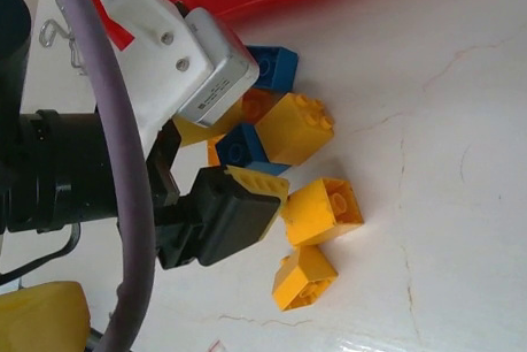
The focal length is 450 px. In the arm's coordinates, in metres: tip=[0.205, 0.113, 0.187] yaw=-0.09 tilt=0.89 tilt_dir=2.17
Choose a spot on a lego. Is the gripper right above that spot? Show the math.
Lego: pixel (323, 212)
Where the gripper would land: (523, 257)
Error right in the picture ≈ -0.103 m
Error up in the picture ≈ 0.023 m
Picture right, in the arm's axes = (cos(yaw), sin(yaw)) = (cos(-0.09), sin(-0.09)) = (0.996, -0.090)
Picture up, in the arm's axes = (-sin(yaw), cos(yaw)) = (0.090, 0.996)
Move = error right × picture right + error up × picture up = -0.103 × (0.996, -0.090) + 0.023 × (0.090, 0.996) = (-0.101, 0.032) m
Goal = tip + move = (0.205, 0.113) + (-0.101, 0.032) = (0.104, 0.145) m
Distance to move = √((-0.101)² + 0.032²) = 0.106 m
Lined up (within 0.02 m)? 0.106 ≥ 0.02, so no
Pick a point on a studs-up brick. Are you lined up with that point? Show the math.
Studs-up brick: pixel (295, 129)
Where the gripper would land: (523, 257)
Error right in the picture ≈ -0.125 m
Error up in the picture ≈ 0.077 m
Picture right, in the arm's axes = (cos(yaw), sin(yaw)) = (cos(-0.09), sin(-0.09)) = (0.996, -0.090)
Picture up, in the arm's axes = (-sin(yaw), cos(yaw)) = (0.090, 0.996)
Move = error right × picture right + error up × picture up = -0.125 × (0.996, -0.090) + 0.077 × (0.090, 0.996) = (-0.118, 0.088) m
Goal = tip + move = (0.205, 0.113) + (-0.118, 0.088) = (0.087, 0.201) m
Distance to move = √((-0.118)² + 0.088²) = 0.147 m
Lined up (within 0.02 m)? 0.147 ≥ 0.02, so no
